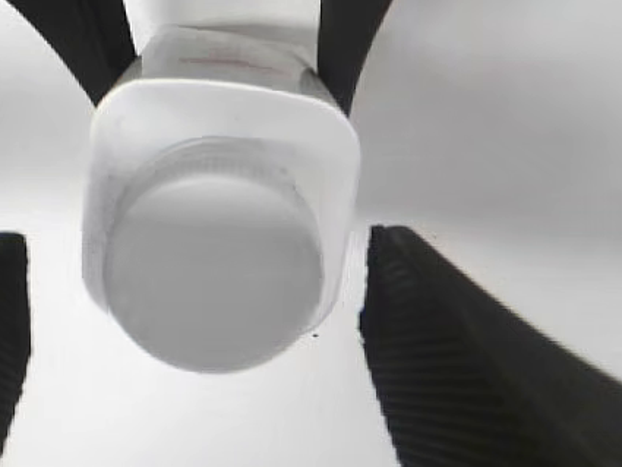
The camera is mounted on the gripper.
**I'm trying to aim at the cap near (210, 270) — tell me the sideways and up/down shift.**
0.002 metres right, then 0.001 metres up

